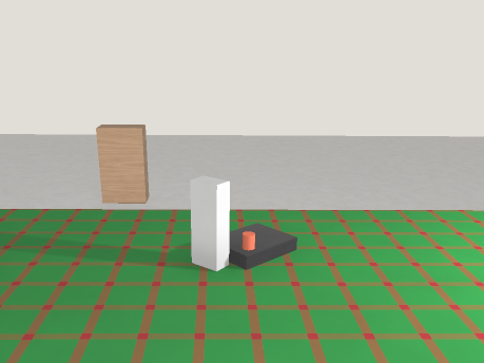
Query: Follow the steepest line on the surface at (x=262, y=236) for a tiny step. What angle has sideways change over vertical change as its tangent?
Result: 90 degrees
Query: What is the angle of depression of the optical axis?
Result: 15 degrees
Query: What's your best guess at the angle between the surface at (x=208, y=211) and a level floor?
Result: 90 degrees
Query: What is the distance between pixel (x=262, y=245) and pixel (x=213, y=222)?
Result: 0.08 m
